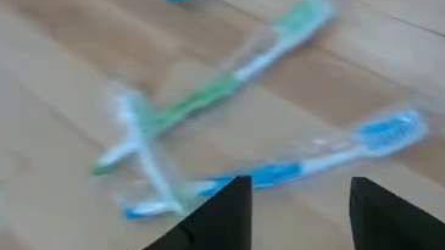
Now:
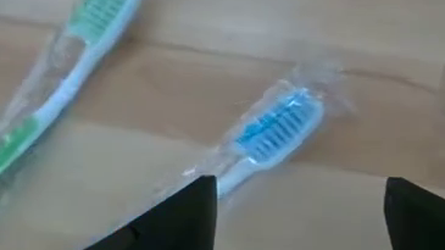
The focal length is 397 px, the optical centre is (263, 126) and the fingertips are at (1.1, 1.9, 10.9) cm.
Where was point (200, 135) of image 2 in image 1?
[335, 119]
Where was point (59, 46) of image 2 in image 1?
[265, 35]
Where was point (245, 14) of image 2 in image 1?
[394, 48]
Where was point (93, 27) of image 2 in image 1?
[290, 29]
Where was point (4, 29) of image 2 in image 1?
[232, 13]
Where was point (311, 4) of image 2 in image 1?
out of view
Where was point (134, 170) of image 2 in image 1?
[285, 128]
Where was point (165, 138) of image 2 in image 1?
[311, 114]
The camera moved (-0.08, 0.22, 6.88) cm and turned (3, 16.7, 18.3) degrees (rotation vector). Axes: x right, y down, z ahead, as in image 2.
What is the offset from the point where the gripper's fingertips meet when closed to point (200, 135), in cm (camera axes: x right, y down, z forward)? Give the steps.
In image 1: (335, 119)
Lens distortion: small
With the camera's turn undone = (335, 119) rotated by (-3, -16.7, -18.3) degrees = (218, 136)
Shift in x = 218 − 200 = 18 px
Pixels from centre = 218 − 263 = -45 px
Depth = (focal length × move right − pixels from centre × move ahead) ÷ shift = (397 × (-0.08) − (-45) × 6.88) ÷ 18 = (-31.76 − (-309.6)) ÷ 18 = 277.84 ÷ 18 = 15.4 cm
Right of the camera = (x − centre x) × depth ÷ focal length = (200 − 263) × 15.4 ÷ 397 = -2.4 cm
Down from the camera = (y − centre y) × depth ÷ focal length = (135 − 126) × 15.4 ÷ 397 = 0.3 cm
Offset = (right, down, depth) − fingertips = (-2.4, 0.3, 15.4) − (1.1, 1.9, 10.9) = (-3.5, -1.6, 4.5) cm
Would closing now pinch that exact spot? no
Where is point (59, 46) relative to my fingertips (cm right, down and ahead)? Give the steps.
In image 1: (265, 35)
Lens distortion: small
With the camera's turn undone = (265, 35) rotated by (-3, -16.7, -18.3) degrees = (121, 75)
Shift in x = 121 − 59 = 62 px
Pixels from centre = 121 − 263 = -142 px
Depth = (focal length × move right − pixels from centre × move ahead) ÷ shift = (397 × (-0.08) − (-142) × 6.88) ÷ 62 = (-31.76 − (-976.96)) ÷ 62 = 945.2 ÷ 62 = 15.2 cm
Right of the camera = (x − centre x) × depth ÷ focal length = (59 − 263) × 15.2 ÷ 397 = -7.8 cm
Down from the camera = (y − centre y) × depth ÷ focal length = (46 − 126) × 15.2 ÷ 397 = -3.1 cm
Offset = (right, down, depth) − fingertips = (-7.8, -3.1, 15.2) − (1.1, 1.9, 10.9) = (-8.9, -5.0, 4.3) cm
Would closing now pinch that exact spot? no
